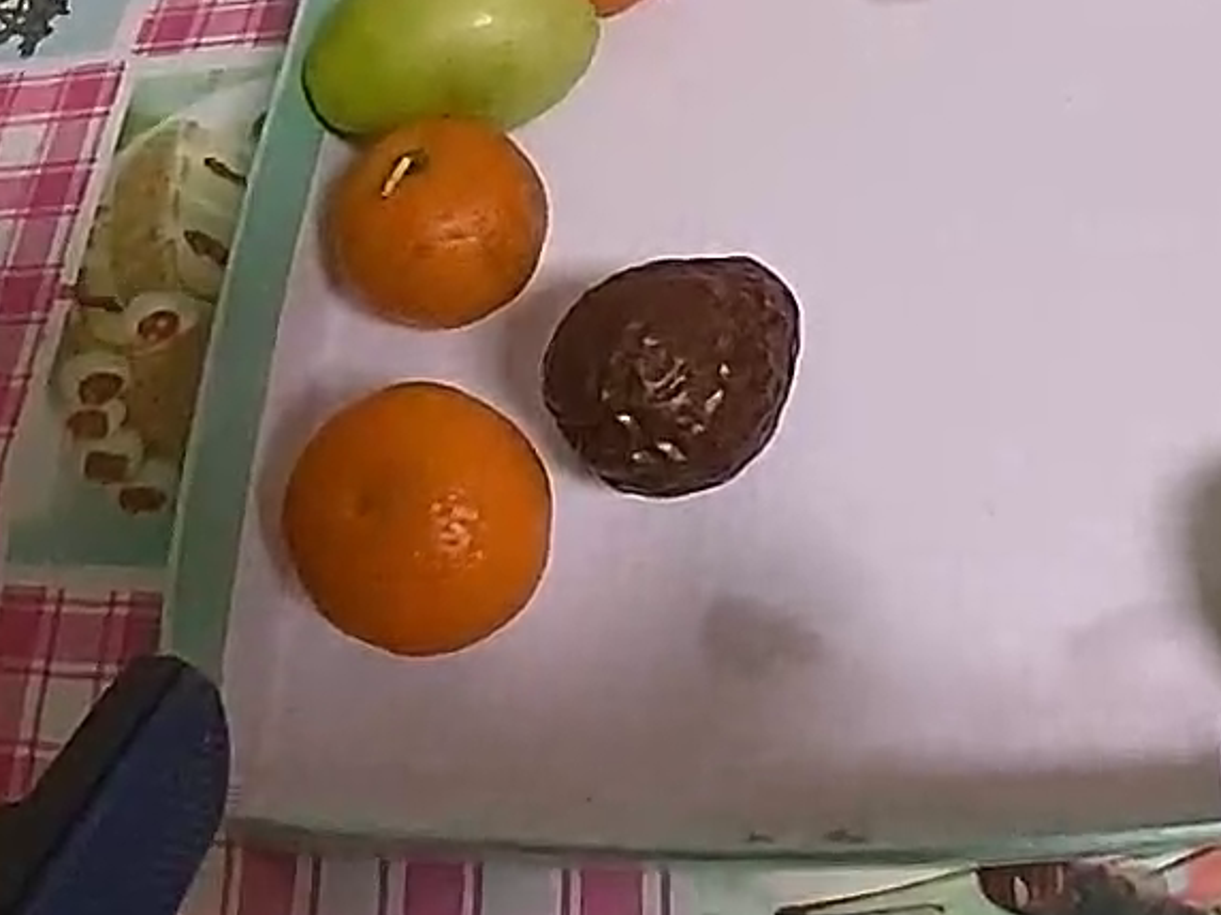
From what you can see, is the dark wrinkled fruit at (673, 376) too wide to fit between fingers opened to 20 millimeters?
Yes.
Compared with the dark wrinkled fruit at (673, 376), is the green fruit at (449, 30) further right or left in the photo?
Left.
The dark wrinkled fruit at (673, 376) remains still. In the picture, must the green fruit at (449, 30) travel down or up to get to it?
Down.
